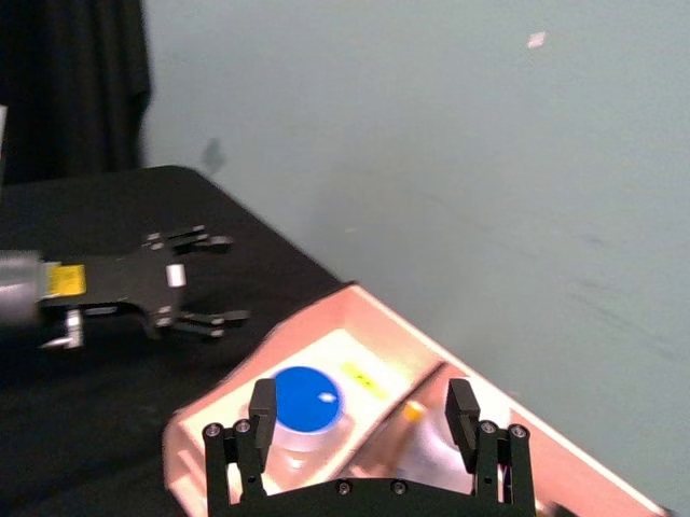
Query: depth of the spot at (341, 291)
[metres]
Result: 0.384
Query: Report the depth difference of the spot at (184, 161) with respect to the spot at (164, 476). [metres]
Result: 0.507
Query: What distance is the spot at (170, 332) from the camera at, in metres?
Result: 0.333
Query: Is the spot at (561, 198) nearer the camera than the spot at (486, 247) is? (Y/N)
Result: Y.
